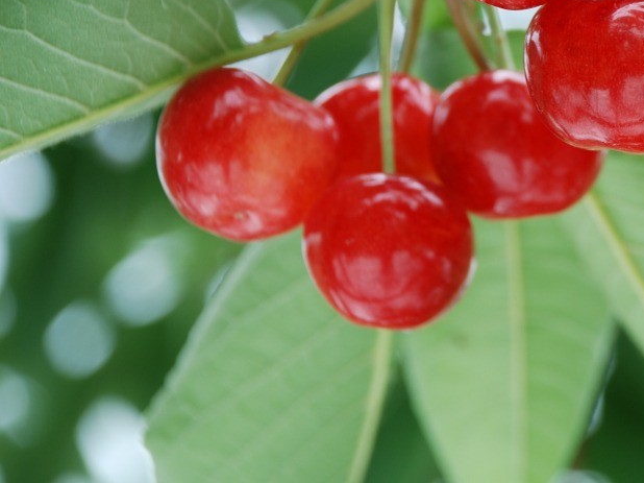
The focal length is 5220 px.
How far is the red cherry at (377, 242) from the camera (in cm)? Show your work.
Edge pixels: (303, 252), (473, 252)
True size ~ 2.0 cm
Size in pixels = 473 - 303 = 170 px
Distance from the camera = focal length * true size / size in pixels = 5220 * 2.0 / 170 = 61.4 cm
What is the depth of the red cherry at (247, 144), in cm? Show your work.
Edge pixels: (155, 154), (337, 154)
True size ~ 2.2 cm
Size in pixels = 337 - 155 = 182 px
Distance from the camera = focal length * true size / size in pixels = 5220 * 2.2 / 182 = 63.1 cm
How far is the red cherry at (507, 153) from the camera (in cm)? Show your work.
Edge pixels: (433, 154), (602, 155)
True size ~ 2.0 cm
Size in pixels = sqrt((602 - 433)**2 + (155 - 154)**2) = 169 px
Distance from the camera = focal length * true size / size in pixels = 5220 * 2.0 / 169 = 61.8 cm
